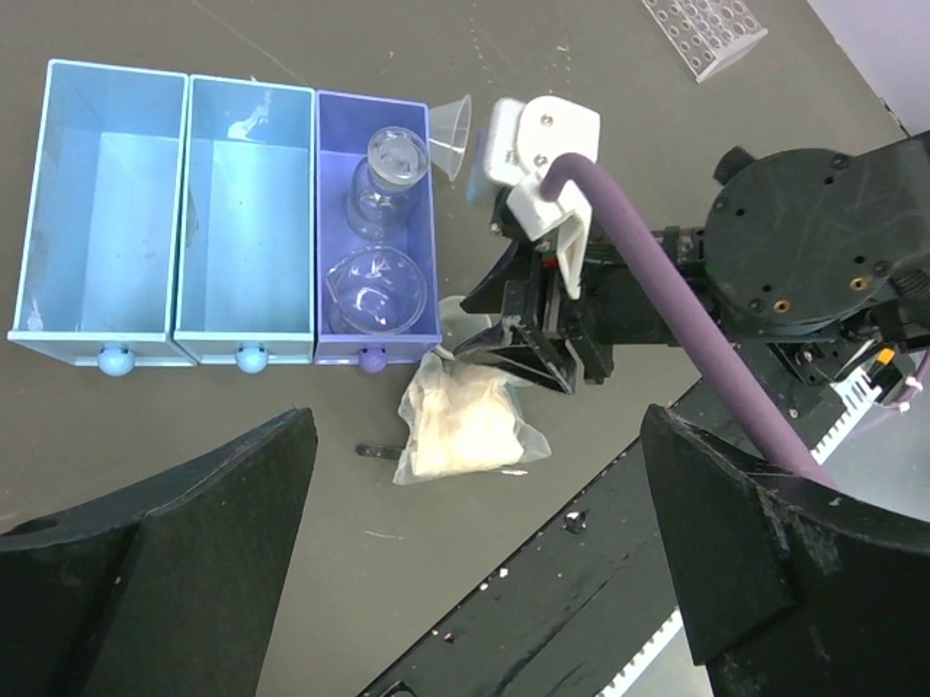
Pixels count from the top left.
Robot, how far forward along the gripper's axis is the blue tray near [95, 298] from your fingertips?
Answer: 17.6 centimetres
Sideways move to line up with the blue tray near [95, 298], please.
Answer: left by 24.7 centimetres
